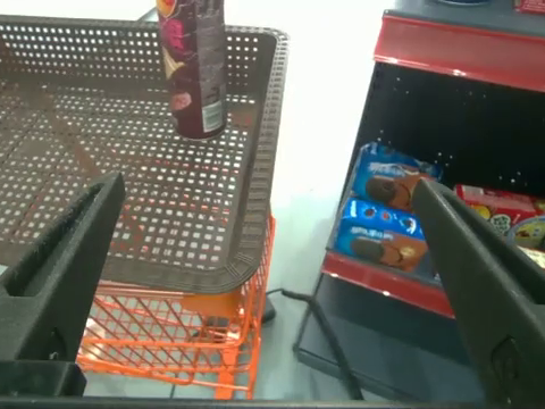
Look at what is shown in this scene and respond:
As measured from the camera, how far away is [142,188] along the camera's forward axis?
0.38m

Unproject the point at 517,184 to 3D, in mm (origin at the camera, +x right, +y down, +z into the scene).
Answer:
(428, -35, 690)

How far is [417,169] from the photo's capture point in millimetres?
702

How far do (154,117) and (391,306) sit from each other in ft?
2.90

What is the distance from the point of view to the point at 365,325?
3.440 ft

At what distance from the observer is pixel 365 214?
0.62 m

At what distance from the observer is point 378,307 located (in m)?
1.08

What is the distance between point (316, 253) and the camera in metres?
1.30

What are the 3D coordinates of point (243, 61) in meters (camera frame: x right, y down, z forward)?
(-0.038, -0.183, 0.476)

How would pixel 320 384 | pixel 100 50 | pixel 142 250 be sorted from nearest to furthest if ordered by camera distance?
pixel 142 250 < pixel 100 50 < pixel 320 384

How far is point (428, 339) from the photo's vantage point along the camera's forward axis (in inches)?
40.69

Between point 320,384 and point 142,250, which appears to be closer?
point 142,250

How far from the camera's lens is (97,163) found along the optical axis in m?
0.41

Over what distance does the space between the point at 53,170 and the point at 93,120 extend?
0.09m

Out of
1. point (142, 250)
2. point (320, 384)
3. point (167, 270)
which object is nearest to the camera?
point (167, 270)

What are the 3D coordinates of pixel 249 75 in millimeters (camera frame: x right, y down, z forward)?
(-31, -168, 486)

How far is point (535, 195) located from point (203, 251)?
623 mm

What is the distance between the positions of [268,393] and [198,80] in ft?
2.92

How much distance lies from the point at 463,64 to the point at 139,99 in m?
0.38

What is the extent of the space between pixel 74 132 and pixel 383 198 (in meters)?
0.56

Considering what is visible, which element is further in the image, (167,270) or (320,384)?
(320,384)

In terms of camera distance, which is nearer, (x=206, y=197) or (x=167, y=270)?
(x=167, y=270)

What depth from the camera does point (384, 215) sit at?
613 mm
